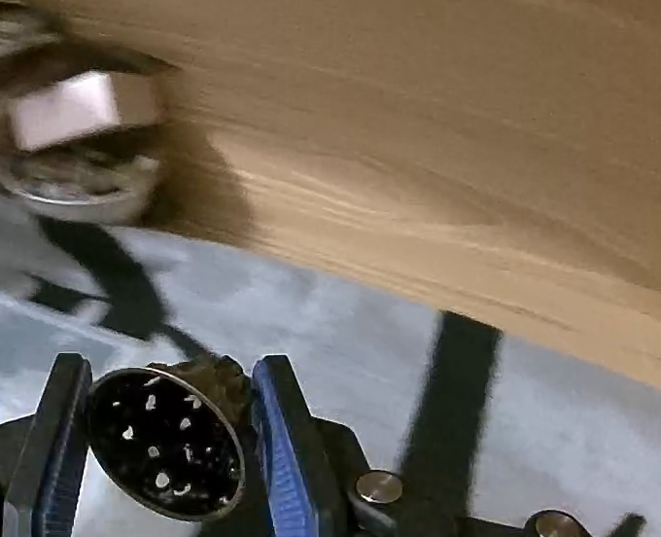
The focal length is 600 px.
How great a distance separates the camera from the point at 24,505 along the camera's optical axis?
0.217 feet

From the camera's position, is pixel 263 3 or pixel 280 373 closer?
pixel 280 373

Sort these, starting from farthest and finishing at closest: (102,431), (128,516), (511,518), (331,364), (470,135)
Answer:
(470,135) → (331,364) → (511,518) → (128,516) → (102,431)

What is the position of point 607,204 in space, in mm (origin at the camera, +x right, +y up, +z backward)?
(182, 37, -359)

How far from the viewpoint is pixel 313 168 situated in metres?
0.40

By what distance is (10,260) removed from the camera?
0.32 meters

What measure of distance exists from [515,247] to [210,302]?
20.4 cm

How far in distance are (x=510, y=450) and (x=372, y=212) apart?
0.18m

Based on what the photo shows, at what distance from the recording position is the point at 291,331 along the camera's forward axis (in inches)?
13.29

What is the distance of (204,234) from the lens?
439 millimetres

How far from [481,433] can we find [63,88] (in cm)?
31.3

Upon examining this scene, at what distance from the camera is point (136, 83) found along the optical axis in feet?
1.19

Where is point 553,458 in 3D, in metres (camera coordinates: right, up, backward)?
(0.126, -0.101, -0.300)

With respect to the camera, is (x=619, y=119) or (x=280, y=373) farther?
(x=619, y=119)

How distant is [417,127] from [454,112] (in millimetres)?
26

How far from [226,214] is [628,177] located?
0.926 feet

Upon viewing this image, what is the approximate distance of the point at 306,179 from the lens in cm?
40.3

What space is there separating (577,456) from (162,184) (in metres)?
0.34

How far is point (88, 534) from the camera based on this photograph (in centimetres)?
22.1

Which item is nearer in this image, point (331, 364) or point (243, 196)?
point (331, 364)

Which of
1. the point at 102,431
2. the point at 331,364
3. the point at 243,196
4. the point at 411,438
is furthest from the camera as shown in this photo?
the point at 243,196

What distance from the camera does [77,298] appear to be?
32.2 centimetres

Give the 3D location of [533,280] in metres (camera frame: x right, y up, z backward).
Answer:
(0.142, -0.010, -0.401)
